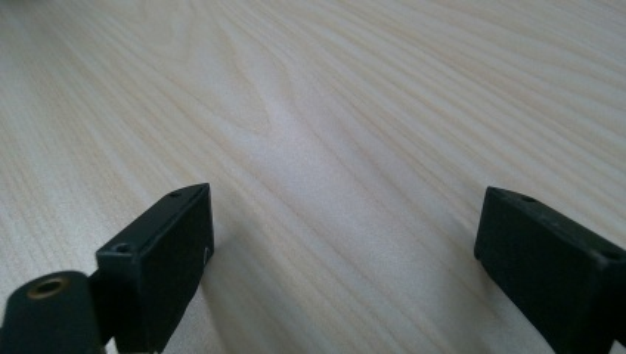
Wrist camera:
- distance camera the surface at (384, 229)
A: 49 millimeters
B: 105 millimeters
- B
- distance camera the surface at (231, 325)
A: 42 millimeters
B: 92 millimeters
- B
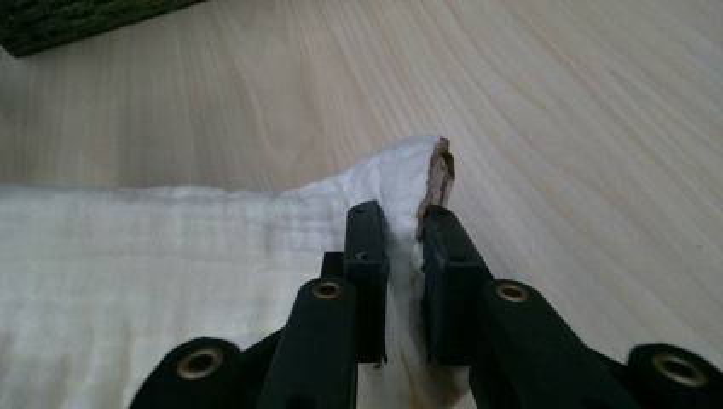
- distance camera the surface at (135, 99)
A: 243 millimeters
B: 70 millimeters
C: 160 millimeters
D: 106 millimeters
- A
- distance camera the surface at (526, 169)
A: 182 millimeters
B: 305 millimeters
- A
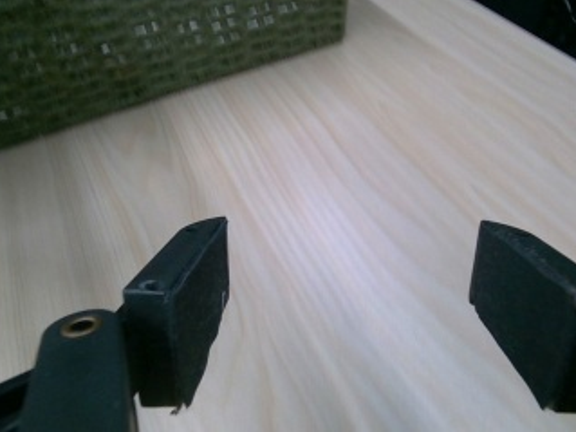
- distance camera the surface at (233, 373)
A: 110 millimeters
B: 189 millimeters
C: 323 millimeters
D: 554 millimeters
- B
- distance camera the surface at (362, 94)
A: 303 millimeters
B: 594 millimeters
C: 424 millimeters
D: 216 millimeters
- A
